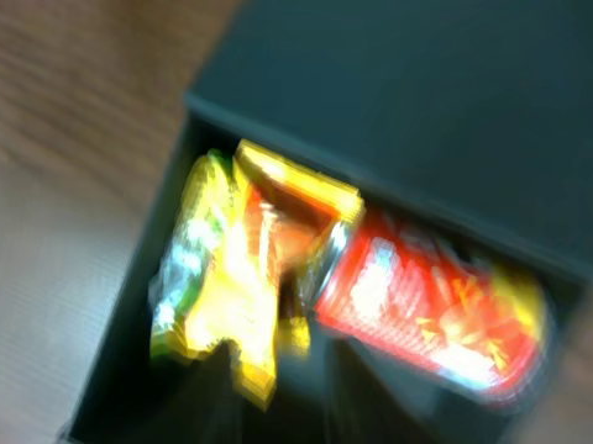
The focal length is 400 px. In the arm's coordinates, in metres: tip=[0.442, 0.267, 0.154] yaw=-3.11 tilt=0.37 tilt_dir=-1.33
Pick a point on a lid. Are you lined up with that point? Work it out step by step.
Lid: pixel (452, 102)
Where the gripper would land: (297, 275)
Error right in the picture ≈ 0.073 m
Error up in the picture ≈ 0.084 m
Picture right, in the arm's axes = (cos(yaw), sin(yaw)) = (cos(-3.11), sin(-3.11)) = (-1.000, -0.032)
Picture up, in the arm's axes = (-sin(yaw), cos(yaw)) = (0.032, -1.000)
Move = error right · picture right + error up · picture up = 0.073 · (-1.000, -0.032) + 0.084 · (0.032, -1.000) = (-0.070, -0.086) m
Target = tip + move = (0.442, 0.267) + (-0.070, -0.086) = (0.372, 0.181) m
Distance to move = √((-0.070)² + (-0.086)²) = 0.111 m
Lined up (within 0.02 m)? 0.111 ≥ 0.02, so no
